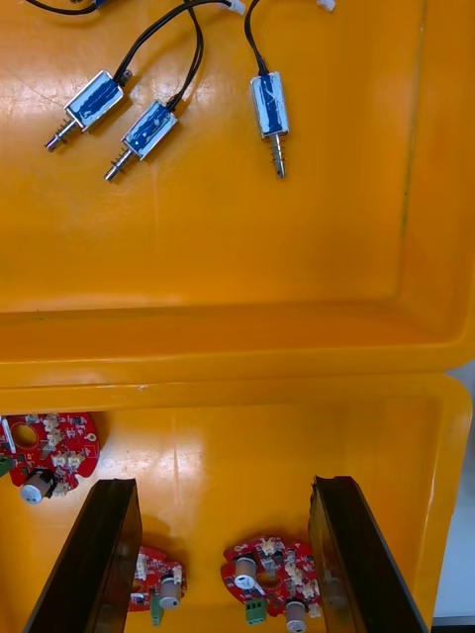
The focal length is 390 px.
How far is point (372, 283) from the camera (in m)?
0.245
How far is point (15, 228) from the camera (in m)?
0.229
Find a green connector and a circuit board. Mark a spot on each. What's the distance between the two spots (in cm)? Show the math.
Green connector: at (254, 611), depth ≈ 30.6 cm
Circuit board: at (66, 447), depth ≈ 25.3 cm
Offset across the image ≈ 19.7 cm
Depth offset = 30.6 − 25.3 = 5.3 cm
Distance = √(offset across the image² + depth offset²) = √(19.7² + 5.3²) = 20.4 cm
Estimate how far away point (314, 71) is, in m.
0.213
